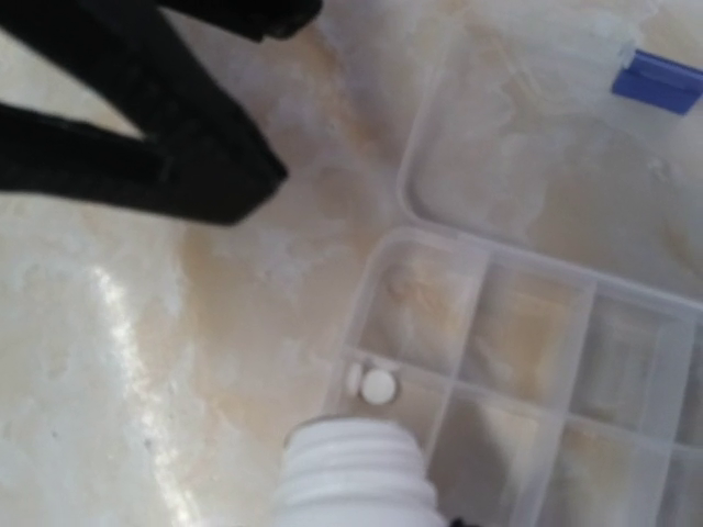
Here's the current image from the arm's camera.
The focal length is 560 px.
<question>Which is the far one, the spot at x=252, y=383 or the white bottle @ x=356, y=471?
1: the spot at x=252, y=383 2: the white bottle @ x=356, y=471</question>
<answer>1</answer>
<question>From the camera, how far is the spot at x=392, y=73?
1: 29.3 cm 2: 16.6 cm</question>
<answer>2</answer>
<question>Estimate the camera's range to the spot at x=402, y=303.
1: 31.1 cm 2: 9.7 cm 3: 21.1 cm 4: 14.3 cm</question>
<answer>4</answer>
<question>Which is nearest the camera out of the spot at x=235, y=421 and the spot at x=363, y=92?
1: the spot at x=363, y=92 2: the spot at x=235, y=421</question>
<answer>2</answer>
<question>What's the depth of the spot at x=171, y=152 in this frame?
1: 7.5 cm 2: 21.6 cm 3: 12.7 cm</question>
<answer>1</answer>
